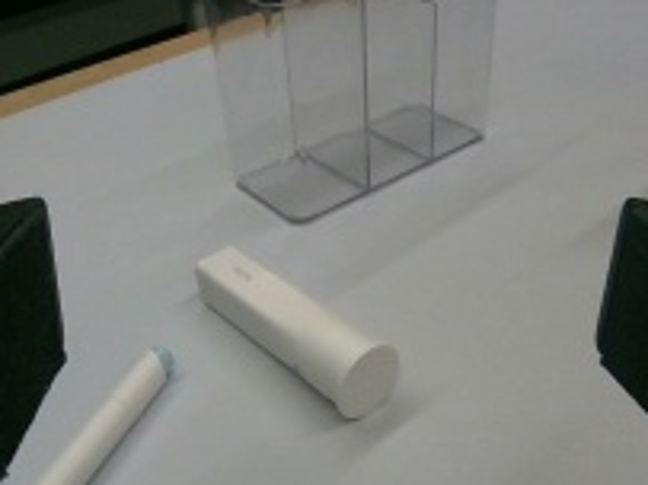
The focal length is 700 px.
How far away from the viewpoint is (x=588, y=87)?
0.424 m

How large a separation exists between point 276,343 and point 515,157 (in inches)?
7.22

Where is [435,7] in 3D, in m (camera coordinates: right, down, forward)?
(0.049, -0.104, 0.314)

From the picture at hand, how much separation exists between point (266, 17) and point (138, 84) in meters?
0.242

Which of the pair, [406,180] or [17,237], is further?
[406,180]

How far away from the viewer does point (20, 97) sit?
0.538 m

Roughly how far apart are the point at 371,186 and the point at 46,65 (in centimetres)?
171.6

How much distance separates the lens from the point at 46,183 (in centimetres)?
38.3

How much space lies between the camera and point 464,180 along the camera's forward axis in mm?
349

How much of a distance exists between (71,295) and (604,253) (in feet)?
0.744

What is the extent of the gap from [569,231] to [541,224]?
0.012 metres

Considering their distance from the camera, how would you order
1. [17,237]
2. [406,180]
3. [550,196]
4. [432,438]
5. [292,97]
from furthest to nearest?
[406,180], [550,196], [292,97], [432,438], [17,237]

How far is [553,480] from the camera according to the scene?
20.5cm

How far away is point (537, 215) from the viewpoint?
32.0 centimetres

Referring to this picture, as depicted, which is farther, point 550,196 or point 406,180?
point 406,180

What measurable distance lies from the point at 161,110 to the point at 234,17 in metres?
0.176

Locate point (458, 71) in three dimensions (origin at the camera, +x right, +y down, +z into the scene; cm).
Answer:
(6.4, -8.2, 34.3)

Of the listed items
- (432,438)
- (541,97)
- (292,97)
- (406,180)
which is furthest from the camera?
(541,97)

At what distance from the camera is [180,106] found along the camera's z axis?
1.492 feet

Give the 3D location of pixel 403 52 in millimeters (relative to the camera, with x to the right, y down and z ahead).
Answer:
(35, -85, 315)

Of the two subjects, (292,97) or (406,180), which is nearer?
(292,97)

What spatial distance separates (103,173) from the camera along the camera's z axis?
0.387 meters

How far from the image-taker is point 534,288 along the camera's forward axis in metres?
0.277
